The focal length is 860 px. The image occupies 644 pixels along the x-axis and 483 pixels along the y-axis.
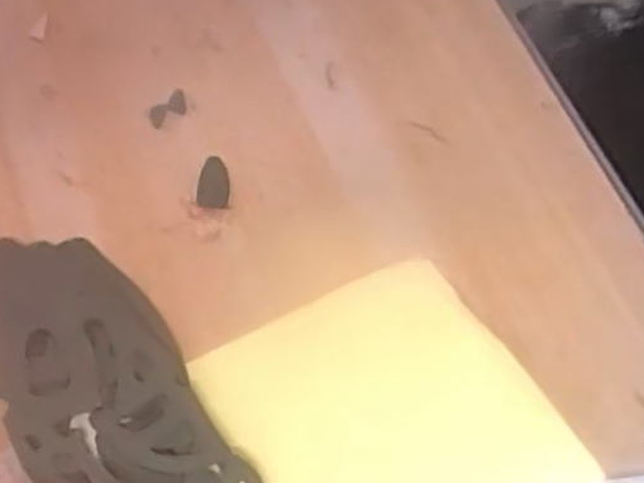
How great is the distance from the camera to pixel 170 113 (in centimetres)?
67.7

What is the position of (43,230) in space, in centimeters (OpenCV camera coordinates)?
(-20.3, -0.9, 61.1)

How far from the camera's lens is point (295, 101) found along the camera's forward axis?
0.687 metres

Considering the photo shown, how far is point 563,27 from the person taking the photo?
1.476 metres

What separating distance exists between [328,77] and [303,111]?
0.168 feet

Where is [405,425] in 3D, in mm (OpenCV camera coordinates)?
(53, 118, 554)

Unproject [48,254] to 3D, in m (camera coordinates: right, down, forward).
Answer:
(-0.196, 0.009, 0.598)

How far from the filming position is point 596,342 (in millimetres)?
611

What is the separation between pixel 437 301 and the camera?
58.9cm

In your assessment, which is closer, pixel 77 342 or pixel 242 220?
pixel 77 342

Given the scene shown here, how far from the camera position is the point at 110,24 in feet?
2.344

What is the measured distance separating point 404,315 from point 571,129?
0.218 meters

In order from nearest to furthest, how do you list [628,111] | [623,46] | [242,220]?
[242,220]
[628,111]
[623,46]

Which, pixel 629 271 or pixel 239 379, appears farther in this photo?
pixel 629 271

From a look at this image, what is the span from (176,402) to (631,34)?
3.605 feet

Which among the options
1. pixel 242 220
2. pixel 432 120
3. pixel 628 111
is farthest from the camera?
pixel 628 111

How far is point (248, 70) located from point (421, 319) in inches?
9.77

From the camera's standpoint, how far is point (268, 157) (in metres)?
0.650

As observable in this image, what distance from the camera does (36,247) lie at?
1.975 ft

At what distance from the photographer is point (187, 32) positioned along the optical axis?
28.02 inches

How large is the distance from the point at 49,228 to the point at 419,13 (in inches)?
13.85

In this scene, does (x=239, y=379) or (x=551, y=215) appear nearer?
(x=239, y=379)

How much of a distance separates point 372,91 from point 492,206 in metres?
0.138
